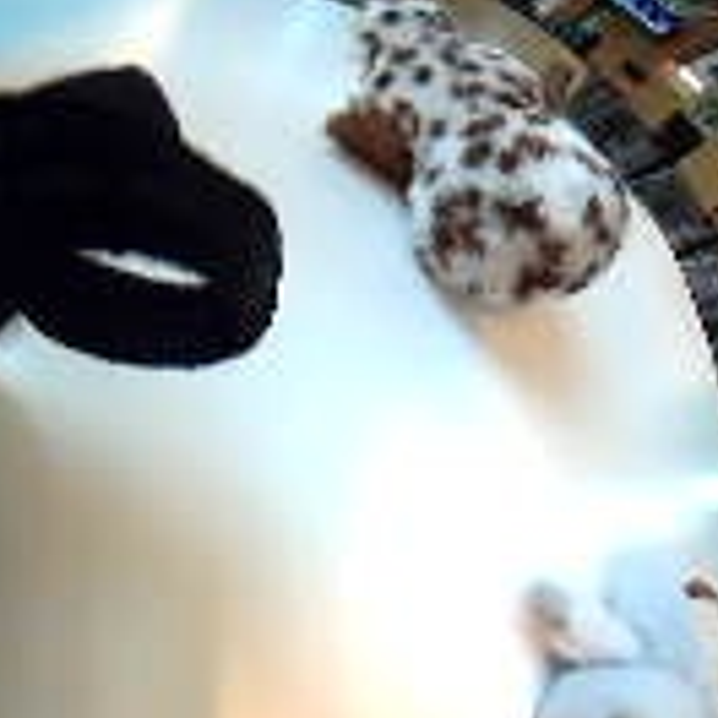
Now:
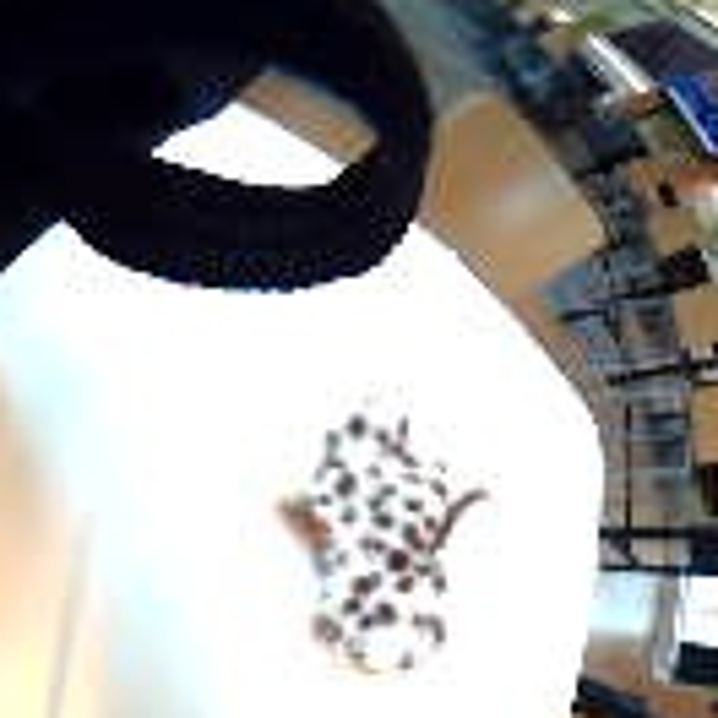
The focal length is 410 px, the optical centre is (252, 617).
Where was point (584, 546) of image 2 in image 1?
[679, 314]
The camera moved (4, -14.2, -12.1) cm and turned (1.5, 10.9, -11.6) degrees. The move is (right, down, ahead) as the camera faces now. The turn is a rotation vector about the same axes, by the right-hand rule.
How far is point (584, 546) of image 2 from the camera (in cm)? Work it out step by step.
In image 1: (679, 314)
Lens distortion: too large to triangulate
Estimated depth ≈ 45.5 cm
